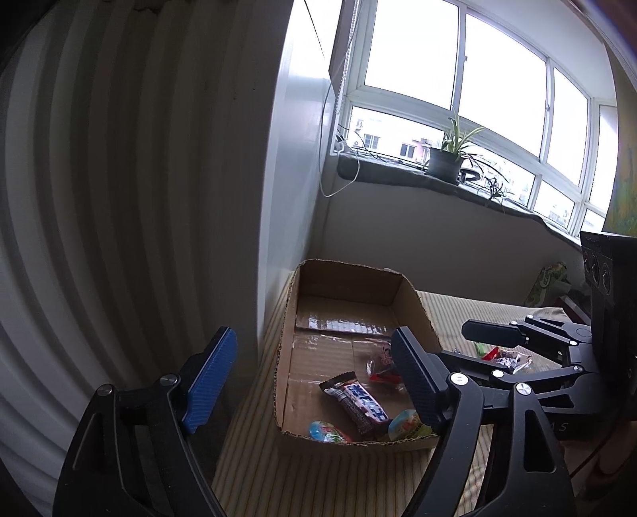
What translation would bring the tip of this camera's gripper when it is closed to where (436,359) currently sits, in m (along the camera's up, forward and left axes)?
(-0.004, -0.044, -0.051)

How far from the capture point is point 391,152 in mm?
1353

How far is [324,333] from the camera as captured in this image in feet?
1.016

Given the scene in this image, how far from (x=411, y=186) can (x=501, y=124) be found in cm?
129.0

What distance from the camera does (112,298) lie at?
16.9 cm

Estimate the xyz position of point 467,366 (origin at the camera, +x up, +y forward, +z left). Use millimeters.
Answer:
(-60, 114, -90)

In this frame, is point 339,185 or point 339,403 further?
point 339,185

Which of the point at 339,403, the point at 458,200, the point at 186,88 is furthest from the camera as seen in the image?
the point at 458,200

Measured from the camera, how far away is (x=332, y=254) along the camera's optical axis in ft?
2.892

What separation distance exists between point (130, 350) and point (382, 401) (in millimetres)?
277

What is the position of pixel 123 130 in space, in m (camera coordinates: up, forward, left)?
(0.110, 0.132, 0.156)

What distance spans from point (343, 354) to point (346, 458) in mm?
132

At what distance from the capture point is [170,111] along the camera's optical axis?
0.129 metres

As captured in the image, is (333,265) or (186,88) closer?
(186,88)

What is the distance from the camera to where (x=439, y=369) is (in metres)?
0.079

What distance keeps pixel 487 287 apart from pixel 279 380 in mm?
1019

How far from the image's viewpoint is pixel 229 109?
4.97 inches

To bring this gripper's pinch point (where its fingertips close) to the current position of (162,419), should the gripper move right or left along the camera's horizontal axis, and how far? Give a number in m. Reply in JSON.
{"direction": "left", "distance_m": 0.045}

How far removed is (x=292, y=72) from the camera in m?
0.154

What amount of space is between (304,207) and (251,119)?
1.116 feet

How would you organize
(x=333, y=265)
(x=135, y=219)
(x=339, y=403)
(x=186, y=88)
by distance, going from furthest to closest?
(x=333, y=265) > (x=339, y=403) > (x=135, y=219) > (x=186, y=88)

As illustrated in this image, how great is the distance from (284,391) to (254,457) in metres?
0.073

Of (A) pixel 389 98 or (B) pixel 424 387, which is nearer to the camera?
(B) pixel 424 387

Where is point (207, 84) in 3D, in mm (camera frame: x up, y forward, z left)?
(119, 118, 70)

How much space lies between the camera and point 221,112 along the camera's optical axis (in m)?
0.128

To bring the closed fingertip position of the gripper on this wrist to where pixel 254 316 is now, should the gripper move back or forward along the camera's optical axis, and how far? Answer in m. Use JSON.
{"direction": "forward", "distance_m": 0.077}

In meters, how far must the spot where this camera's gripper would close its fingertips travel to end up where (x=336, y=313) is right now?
0.222
